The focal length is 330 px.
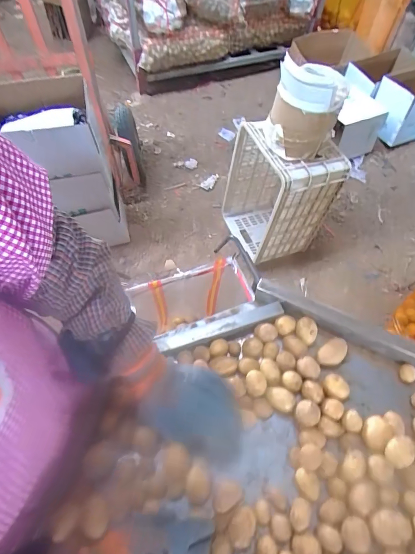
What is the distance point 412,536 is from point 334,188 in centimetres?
104.4

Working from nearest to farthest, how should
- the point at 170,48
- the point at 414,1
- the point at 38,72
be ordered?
the point at 38,72 → the point at 170,48 → the point at 414,1

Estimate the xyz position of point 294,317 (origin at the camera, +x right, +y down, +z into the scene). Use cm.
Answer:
(16.7, 7.7, 63.1)

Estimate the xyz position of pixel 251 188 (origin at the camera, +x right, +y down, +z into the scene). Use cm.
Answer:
(20.7, -41.6, 153.9)

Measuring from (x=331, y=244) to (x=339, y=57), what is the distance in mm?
1371

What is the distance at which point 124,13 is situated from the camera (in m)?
1.773

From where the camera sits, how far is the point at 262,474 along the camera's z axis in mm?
519

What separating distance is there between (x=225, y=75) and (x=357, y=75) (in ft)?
2.496

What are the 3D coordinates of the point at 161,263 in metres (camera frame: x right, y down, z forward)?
(-0.214, -0.064, 1.542)

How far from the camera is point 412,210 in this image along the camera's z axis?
1723 millimetres

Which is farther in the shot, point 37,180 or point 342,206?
point 342,206

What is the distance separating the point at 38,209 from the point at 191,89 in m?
1.987

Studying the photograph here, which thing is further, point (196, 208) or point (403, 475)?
point (196, 208)

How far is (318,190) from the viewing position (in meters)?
1.189

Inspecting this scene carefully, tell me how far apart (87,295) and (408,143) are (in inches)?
82.62

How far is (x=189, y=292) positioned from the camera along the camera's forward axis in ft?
2.990

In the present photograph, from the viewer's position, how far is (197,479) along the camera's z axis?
1.656 feet

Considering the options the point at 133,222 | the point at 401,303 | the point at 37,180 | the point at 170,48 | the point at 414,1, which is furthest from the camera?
the point at 414,1

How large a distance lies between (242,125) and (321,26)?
151.4cm

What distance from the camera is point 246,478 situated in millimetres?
516

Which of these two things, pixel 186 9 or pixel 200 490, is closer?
pixel 200 490

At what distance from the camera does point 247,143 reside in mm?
1307

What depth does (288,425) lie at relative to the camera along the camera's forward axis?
55.6cm
